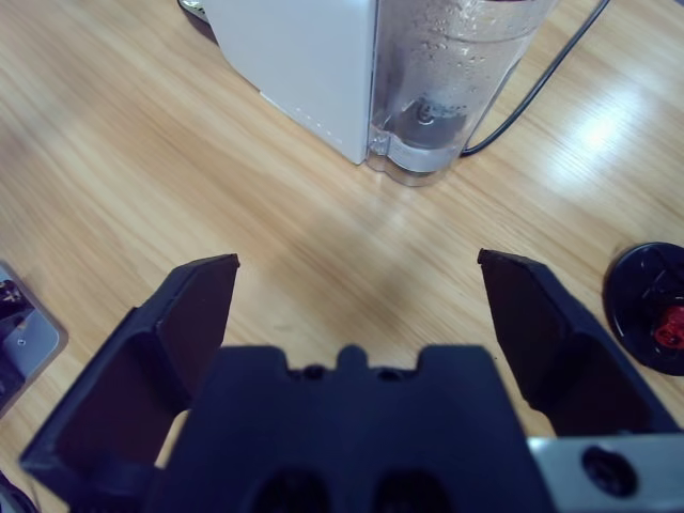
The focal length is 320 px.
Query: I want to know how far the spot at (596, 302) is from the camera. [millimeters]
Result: About 262 mm from the camera.
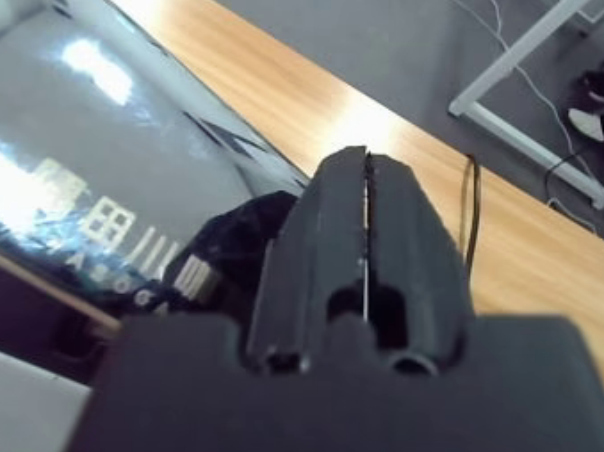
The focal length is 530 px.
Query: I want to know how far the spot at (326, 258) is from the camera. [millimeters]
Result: About 76 mm from the camera.
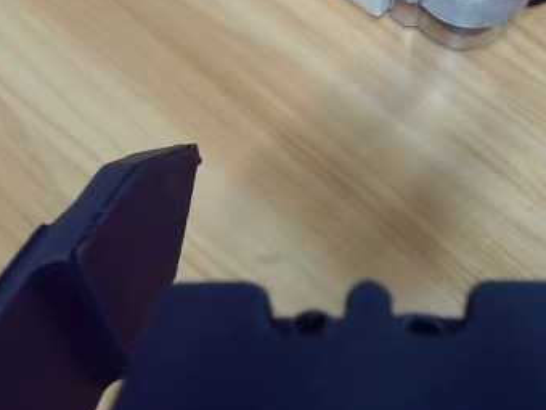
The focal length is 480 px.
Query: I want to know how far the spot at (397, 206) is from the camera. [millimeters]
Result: About 259 mm from the camera.
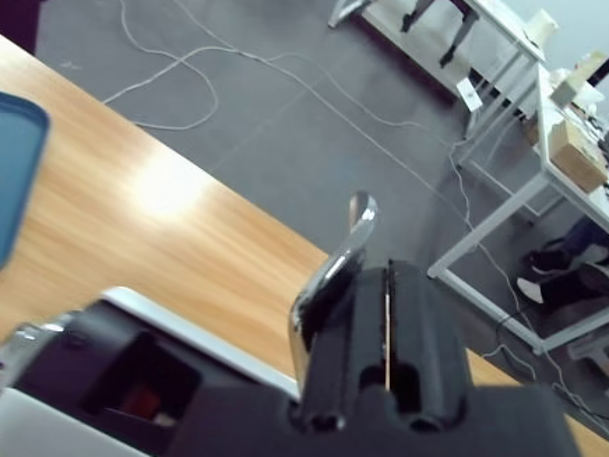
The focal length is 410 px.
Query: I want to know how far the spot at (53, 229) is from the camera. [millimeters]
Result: About 439 mm from the camera.
